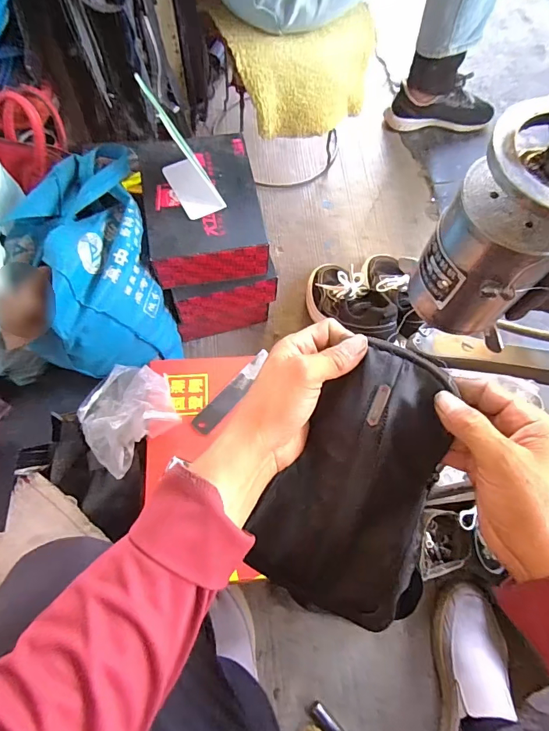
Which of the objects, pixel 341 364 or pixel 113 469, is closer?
pixel 341 364

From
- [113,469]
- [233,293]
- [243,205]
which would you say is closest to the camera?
[113,469]

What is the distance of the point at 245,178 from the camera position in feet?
2.064

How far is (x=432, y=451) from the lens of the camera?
341mm

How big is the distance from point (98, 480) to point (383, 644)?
0.493 metres

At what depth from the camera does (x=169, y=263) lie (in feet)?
1.891

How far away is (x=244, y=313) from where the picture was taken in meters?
0.748

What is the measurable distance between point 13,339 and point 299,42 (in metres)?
0.606

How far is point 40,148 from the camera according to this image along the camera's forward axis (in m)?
0.643

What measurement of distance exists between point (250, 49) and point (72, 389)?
1.961 feet

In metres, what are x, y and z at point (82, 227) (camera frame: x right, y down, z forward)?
(-0.247, -0.179, 0.542)

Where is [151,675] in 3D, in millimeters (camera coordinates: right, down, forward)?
(-73, 183, 248)

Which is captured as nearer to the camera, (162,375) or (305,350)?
(305,350)

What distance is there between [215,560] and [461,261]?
0.229 metres

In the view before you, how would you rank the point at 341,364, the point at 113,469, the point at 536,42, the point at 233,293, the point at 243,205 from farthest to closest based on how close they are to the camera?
the point at 536,42, the point at 233,293, the point at 243,205, the point at 113,469, the point at 341,364

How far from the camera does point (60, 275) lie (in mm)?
506

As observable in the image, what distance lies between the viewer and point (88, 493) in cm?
56.8

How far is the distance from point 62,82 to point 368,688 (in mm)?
1056

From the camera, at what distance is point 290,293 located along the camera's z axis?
83.4 cm

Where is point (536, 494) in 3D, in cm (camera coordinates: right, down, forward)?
(15.9, 7.8, 25.6)

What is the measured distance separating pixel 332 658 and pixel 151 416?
0.453 m

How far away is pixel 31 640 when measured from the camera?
0.236 m

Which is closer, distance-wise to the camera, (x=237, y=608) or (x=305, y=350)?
(x=305, y=350)
